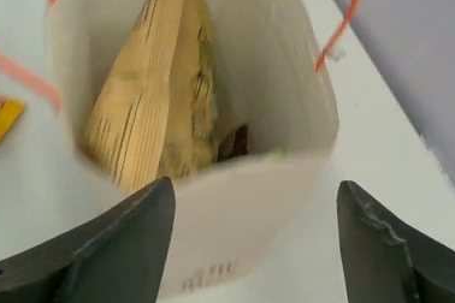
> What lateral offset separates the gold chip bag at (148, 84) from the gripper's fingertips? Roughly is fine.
left by 7 cm
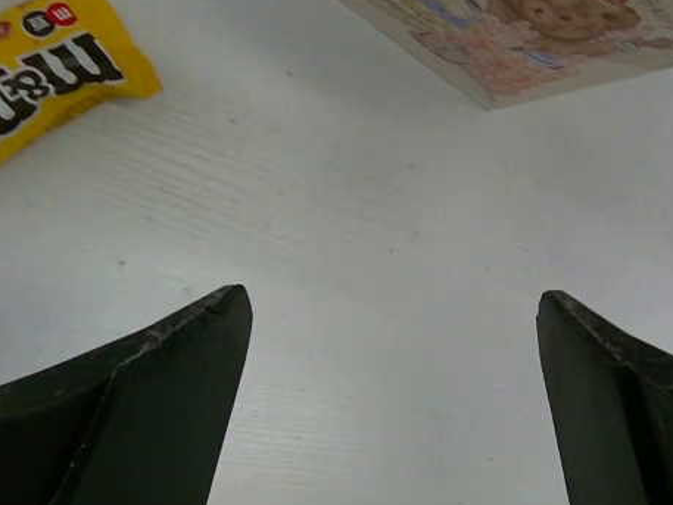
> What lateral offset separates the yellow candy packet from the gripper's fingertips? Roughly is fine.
left by 15 cm
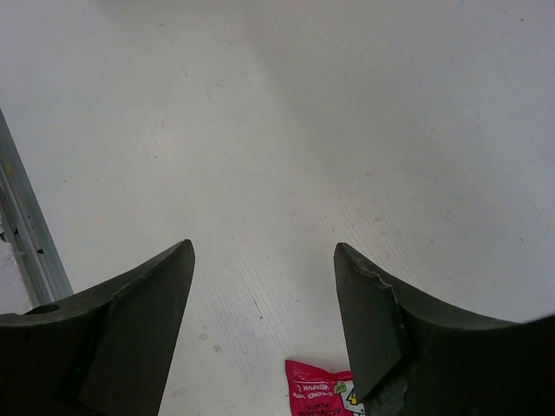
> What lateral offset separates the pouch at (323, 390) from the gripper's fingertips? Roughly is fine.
right by 4 cm
